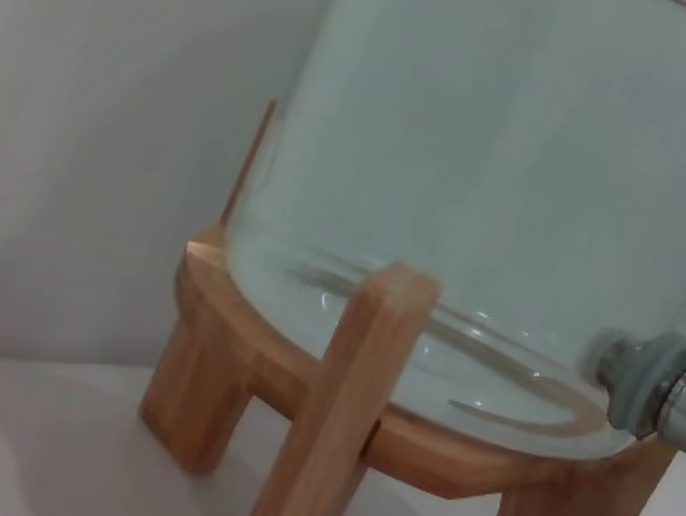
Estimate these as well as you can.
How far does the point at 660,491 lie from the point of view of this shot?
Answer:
That's 55.1 centimeters.
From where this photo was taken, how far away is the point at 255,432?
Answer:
It's roughly 46.2 centimeters from the lens.
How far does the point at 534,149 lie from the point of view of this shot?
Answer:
28.4 centimeters from the camera.
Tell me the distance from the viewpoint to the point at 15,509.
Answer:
That's 36.0 centimeters.
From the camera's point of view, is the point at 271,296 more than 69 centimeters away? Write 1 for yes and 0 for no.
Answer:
0
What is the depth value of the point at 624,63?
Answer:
The camera is 27.3 centimeters from the point at 624,63.
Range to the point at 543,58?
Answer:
27.5 centimeters or so.
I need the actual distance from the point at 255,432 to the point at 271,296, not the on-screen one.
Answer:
About 16.0 centimeters.
